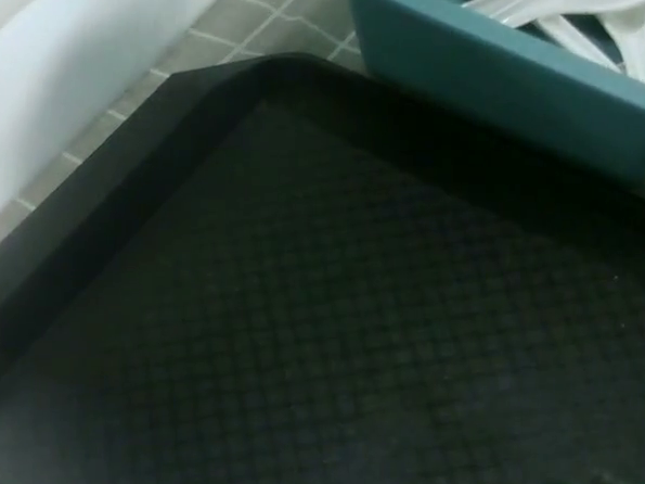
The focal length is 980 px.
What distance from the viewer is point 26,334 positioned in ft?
1.503

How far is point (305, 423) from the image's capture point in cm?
43.8

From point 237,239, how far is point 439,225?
0.333ft

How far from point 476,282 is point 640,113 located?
0.348ft

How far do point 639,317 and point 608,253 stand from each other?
3.7cm

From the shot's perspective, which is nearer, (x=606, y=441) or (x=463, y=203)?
(x=606, y=441)

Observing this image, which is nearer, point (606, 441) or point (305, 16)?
point (606, 441)

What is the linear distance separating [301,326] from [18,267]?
0.455 ft

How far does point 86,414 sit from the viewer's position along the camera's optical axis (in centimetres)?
43.9

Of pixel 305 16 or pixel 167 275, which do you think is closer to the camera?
pixel 167 275

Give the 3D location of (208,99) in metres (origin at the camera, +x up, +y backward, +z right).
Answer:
(0.077, -0.531, -0.061)

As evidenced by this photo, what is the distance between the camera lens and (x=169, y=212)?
1.664 ft

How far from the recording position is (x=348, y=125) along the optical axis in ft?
1.780

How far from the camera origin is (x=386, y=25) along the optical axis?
0.502 m

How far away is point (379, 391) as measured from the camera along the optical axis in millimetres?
449

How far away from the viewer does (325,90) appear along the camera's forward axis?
55.5 centimetres

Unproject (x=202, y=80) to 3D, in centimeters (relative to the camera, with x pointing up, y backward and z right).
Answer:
(8.8, -53.7, -6.6)

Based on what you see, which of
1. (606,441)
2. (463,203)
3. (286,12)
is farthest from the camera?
(286,12)

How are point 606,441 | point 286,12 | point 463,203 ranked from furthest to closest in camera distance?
point 286,12 > point 463,203 > point 606,441

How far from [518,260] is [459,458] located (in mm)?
110

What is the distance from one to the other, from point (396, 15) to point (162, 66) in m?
0.154

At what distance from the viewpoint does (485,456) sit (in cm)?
43.1

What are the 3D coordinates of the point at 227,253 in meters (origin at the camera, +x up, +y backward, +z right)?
(-0.006, -0.492, -0.048)
